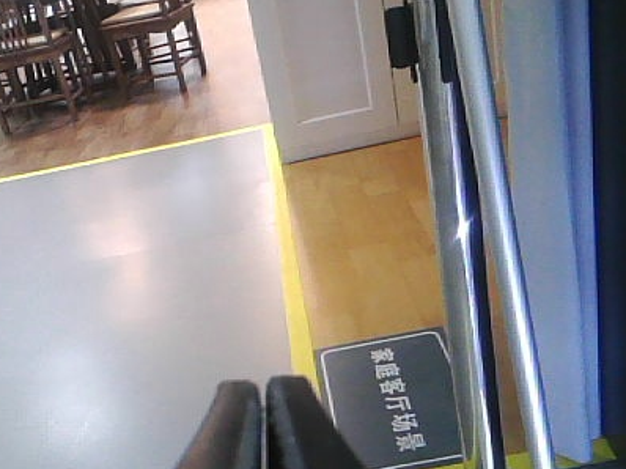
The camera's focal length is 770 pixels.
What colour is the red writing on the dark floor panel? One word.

White

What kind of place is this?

It looks like an indoor space with wood-look flooring, a grey area edged in yellow, and wooden chairs in the background.

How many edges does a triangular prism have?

Nine edges

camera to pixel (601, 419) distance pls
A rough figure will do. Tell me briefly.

4 ft or so.

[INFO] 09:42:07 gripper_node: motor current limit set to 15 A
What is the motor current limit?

15 A

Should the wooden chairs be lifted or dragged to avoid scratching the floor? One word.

Lifted

